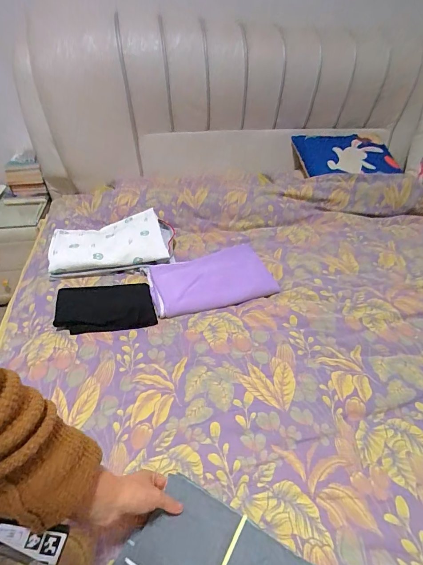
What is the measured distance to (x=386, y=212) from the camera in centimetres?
121.1

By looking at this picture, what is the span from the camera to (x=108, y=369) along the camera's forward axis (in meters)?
0.66

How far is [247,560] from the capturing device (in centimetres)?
39.4

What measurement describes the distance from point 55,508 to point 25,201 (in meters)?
1.38

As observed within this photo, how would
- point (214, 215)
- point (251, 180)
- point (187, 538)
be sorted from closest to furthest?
point (187, 538) → point (214, 215) → point (251, 180)

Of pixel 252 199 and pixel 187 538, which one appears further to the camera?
pixel 252 199

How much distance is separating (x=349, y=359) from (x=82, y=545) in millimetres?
562

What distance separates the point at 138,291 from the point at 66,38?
0.99 m

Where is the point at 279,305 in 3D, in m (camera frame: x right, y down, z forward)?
(0.173, 0.059, 0.819)

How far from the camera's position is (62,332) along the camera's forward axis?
728 mm

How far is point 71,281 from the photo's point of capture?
0.88 meters

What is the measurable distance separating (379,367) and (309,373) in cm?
14.4

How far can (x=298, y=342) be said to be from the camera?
72.3cm

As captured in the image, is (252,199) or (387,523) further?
(252,199)

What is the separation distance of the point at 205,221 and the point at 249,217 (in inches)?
6.17

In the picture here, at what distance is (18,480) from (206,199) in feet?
3.26

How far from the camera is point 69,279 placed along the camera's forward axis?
87.8cm

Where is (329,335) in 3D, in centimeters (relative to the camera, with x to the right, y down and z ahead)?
(27.0, 12.2, 74.0)

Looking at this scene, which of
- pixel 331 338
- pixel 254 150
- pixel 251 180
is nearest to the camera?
pixel 331 338

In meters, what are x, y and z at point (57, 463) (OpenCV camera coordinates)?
(-0.149, 0.174, 0.311)

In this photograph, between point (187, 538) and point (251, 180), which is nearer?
point (187, 538)

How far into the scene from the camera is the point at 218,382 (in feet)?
2.08

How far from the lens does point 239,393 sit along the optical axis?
2.005ft
